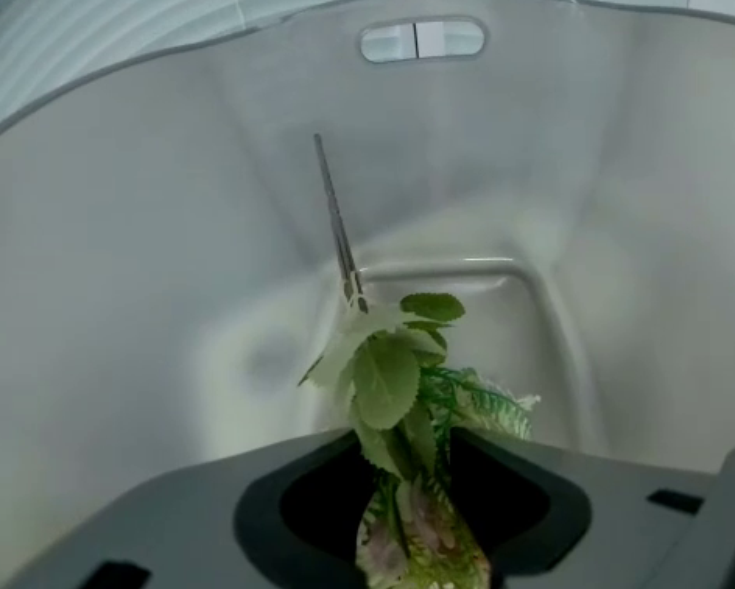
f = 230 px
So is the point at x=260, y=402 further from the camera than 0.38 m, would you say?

Nope.

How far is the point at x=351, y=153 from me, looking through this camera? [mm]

About 307 mm.

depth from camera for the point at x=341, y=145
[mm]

About 298 mm.

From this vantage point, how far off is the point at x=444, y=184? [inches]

About 14.1 in.

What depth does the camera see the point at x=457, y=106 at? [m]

About 0.273 m.

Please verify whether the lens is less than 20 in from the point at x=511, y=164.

Yep.

